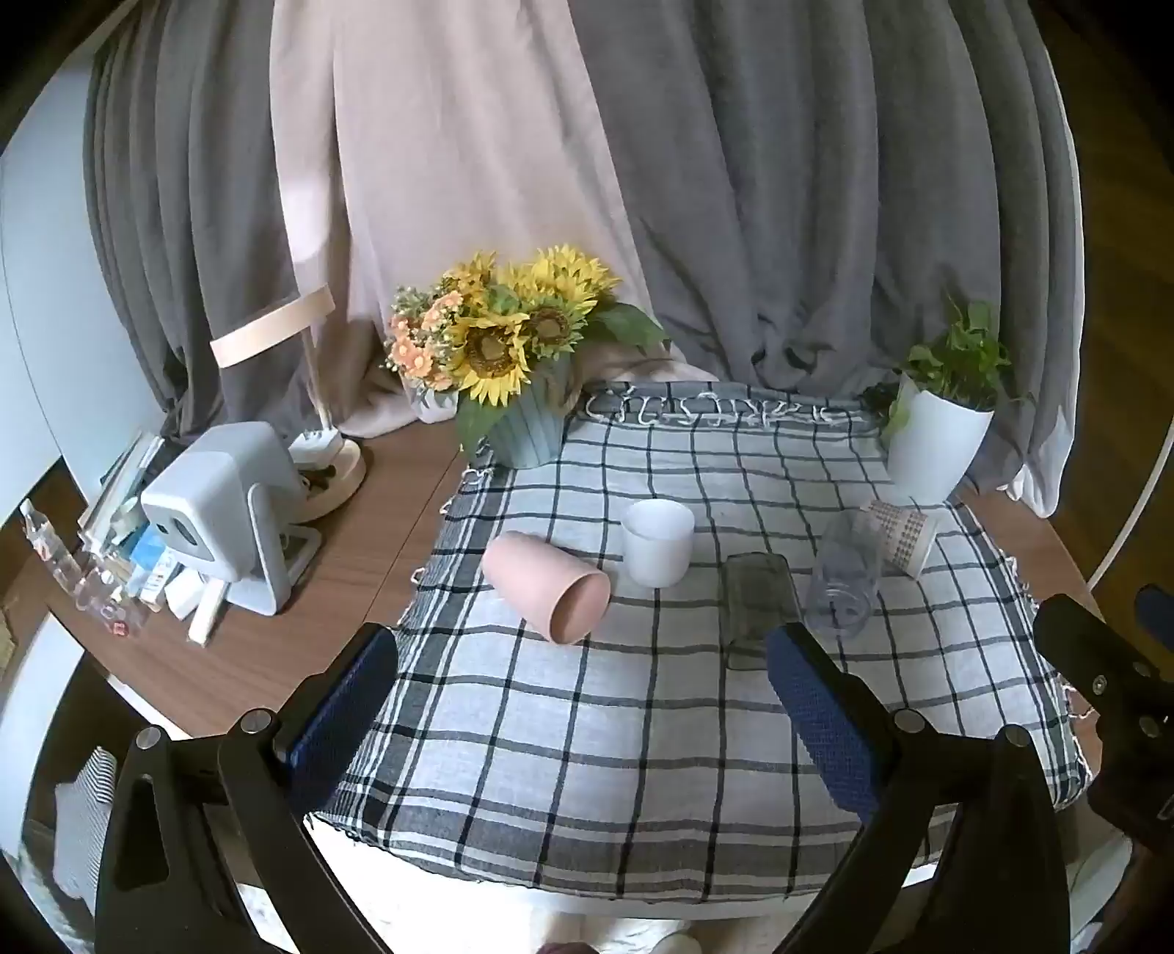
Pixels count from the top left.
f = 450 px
Left or right: which way does the patterned paper cup at (902, 533) travel to reach the sunflower pot at (525, 425) in this shot?
[A] left [B] right
A

Against the pink cup at (547, 585), is the sunflower pot at (525, 425) farther from or nearer to the camera? Choose farther or closer.
[A] farther [B] closer
A

How must the patterned paper cup at (902, 533) translate in the camera frame (left/right, up/down, forward/back) to arrive where the checked cloth at (587, 720) is?
[A] 0.321 m right, 0.138 m down and 0.049 m back [B] 0.321 m right, 0.138 m up and 0.049 m back [C] 0.321 m left, 0.138 m down and 0.049 m back [D] 0.321 m left, 0.138 m up and 0.049 m back
C

To get the checked cloth at (587, 720) onto the white plant pot at (936, 448), is the required image direction down or up?
[A] down [B] up
B

Tell me the move, in the camera's own directions (left/right, up/down, forward/back), that brings the white plant pot at (936, 448) to where the sunflower pot at (525, 425) is.
[A] 0.498 m left, 0.027 m down and 0.120 m forward [B] 0.498 m right, 0.027 m up and 0.120 m forward [C] 0.498 m left, 0.027 m up and 0.120 m forward [D] 0.498 m right, 0.027 m down and 0.120 m forward
C

The patterned paper cup at (902, 533) stays put; if you carried the white cup at (658, 541) there, would you move it right or left across the image?
[A] right [B] left
A

Consider the patterned paper cup at (902, 533). Is the pink cup at (547, 585) to its right or its left in the image?
[A] right [B] left
B

